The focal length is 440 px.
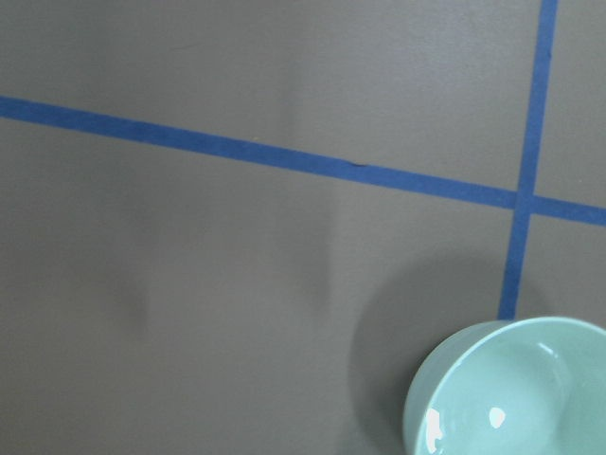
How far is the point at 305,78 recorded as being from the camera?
0.22 m

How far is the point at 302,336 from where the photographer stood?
0.724ft

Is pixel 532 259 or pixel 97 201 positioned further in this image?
pixel 532 259

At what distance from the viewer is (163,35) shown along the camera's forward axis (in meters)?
0.21

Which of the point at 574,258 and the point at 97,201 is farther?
the point at 574,258

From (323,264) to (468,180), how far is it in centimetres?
8.8

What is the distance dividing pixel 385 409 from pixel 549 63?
204mm

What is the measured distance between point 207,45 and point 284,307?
135mm

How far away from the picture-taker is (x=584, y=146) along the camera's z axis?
0.786 ft

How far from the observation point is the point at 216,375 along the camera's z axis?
0.22 m

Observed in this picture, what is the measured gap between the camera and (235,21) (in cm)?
21.7

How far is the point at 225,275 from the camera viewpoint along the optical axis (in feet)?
0.71

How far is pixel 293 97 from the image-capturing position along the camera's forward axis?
221 millimetres

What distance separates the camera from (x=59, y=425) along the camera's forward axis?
8.17 inches

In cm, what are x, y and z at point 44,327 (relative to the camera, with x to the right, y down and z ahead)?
(-12.3, 4.6, 20.7)

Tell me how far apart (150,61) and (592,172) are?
0.786 feet

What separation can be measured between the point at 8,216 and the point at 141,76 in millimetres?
91

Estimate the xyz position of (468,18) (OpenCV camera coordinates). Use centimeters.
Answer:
(8.7, -11.1, 23.1)

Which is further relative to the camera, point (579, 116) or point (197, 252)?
point (579, 116)

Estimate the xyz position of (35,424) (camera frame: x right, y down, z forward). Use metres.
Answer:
(-0.126, 0.092, 0.206)

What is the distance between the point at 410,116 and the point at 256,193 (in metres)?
0.09
